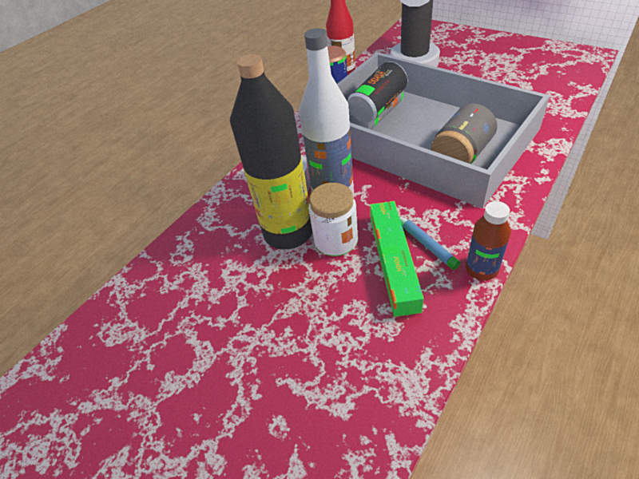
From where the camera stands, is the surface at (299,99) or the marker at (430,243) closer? marker at (430,243)
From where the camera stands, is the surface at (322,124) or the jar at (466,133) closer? surface at (322,124)
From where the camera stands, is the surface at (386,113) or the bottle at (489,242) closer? bottle at (489,242)
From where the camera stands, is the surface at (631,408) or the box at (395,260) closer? box at (395,260)
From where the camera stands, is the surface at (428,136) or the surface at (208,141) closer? surface at (428,136)
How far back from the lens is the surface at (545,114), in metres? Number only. 0.939
